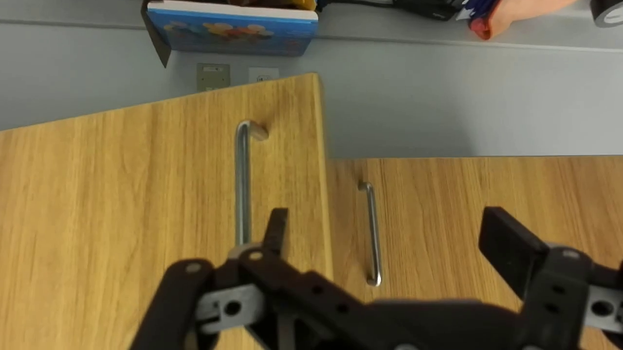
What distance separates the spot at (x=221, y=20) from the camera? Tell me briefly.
646 mm from the camera.

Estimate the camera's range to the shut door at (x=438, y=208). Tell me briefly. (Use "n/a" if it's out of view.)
I'd say 408 mm.

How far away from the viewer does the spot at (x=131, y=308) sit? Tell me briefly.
It's about 225 mm away.

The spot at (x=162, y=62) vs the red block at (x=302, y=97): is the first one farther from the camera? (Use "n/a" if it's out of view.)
n/a

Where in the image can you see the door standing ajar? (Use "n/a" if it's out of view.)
(x=161, y=185)

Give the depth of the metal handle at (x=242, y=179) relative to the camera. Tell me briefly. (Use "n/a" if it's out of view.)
Estimated at 203 mm.

